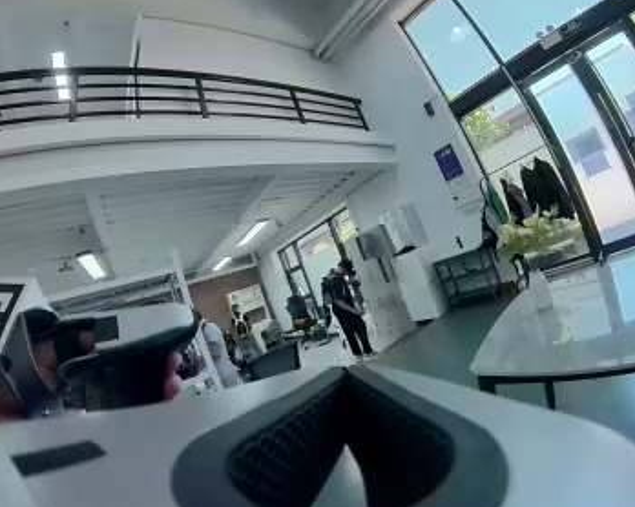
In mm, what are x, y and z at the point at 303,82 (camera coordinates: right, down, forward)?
(-261, -2639, 3823)

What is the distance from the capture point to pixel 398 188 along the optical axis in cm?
416.1

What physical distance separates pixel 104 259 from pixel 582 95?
680.3 centimetres

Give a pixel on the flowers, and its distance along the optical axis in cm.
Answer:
(541, 236), 71.3 cm

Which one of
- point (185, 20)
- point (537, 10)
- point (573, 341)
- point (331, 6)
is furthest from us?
point (331, 6)

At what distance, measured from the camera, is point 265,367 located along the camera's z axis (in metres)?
2.418

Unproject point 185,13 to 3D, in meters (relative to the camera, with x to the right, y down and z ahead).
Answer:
(-1.977, -3.312, 2.920)

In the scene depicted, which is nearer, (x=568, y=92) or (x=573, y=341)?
(x=573, y=341)

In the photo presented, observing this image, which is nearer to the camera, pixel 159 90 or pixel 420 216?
pixel 159 90

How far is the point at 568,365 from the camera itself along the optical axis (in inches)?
16.12

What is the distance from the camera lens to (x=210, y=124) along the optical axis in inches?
94.24

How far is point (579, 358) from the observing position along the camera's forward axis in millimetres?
406

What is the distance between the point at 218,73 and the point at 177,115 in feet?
2.725

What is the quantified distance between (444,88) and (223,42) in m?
3.344

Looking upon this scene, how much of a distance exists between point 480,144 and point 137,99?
4.255 m

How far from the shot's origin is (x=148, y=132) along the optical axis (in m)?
2.048

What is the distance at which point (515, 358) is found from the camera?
55.6cm

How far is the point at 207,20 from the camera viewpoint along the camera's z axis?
3.125 meters
